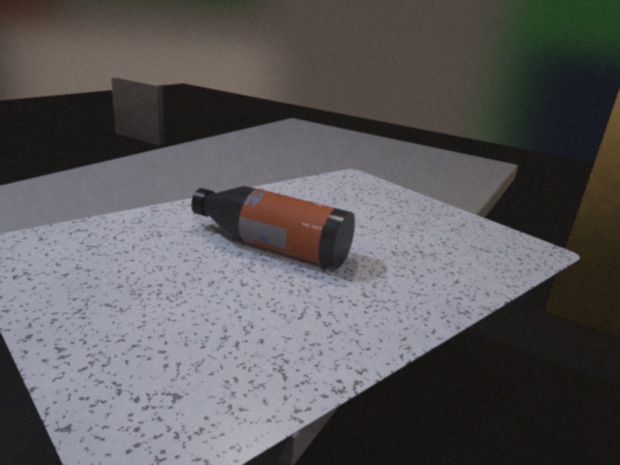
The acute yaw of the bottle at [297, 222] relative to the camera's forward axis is 67°.
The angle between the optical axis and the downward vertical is 66°.
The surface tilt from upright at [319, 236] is 20°.
